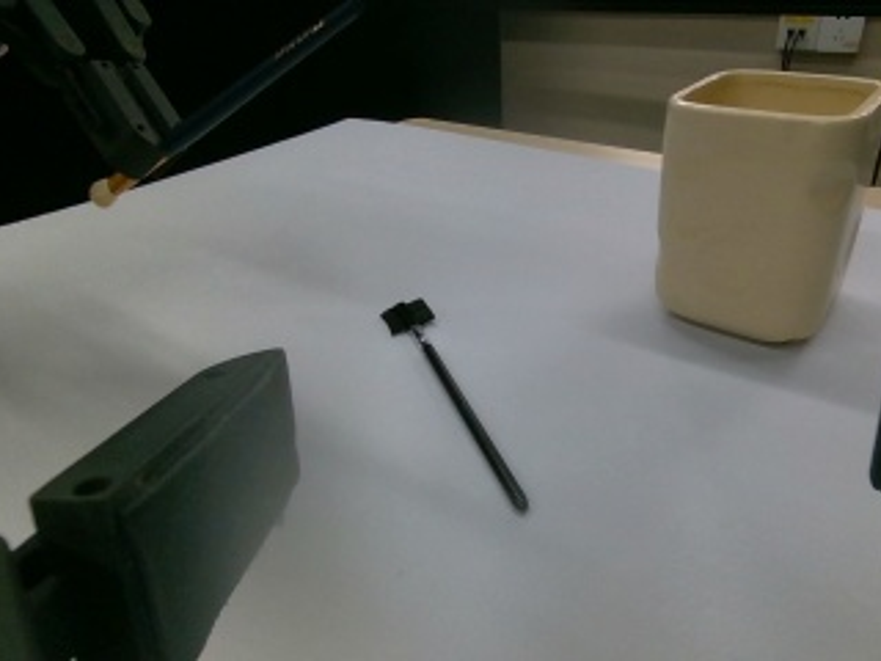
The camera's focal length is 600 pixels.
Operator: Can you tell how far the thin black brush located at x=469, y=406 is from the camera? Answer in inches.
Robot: 10.3 in
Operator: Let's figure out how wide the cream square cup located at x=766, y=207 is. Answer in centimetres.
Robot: 8.7 cm
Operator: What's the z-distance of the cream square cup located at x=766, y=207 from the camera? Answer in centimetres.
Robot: 25.1 cm
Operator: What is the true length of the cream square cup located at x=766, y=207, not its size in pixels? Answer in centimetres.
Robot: 13.3 cm
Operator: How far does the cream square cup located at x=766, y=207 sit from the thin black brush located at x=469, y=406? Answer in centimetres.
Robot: 15.2 cm
